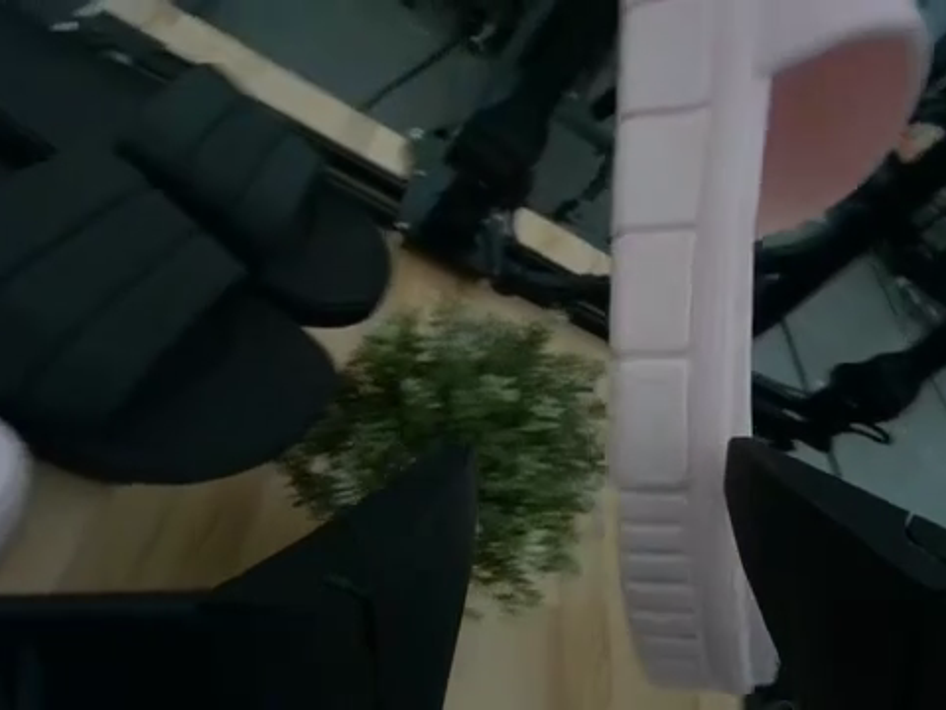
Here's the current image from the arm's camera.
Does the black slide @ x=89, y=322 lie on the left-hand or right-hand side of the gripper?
left
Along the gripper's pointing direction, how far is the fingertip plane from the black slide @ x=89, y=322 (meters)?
0.123 meters
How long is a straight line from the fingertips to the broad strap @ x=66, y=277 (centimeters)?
22.6 centimeters
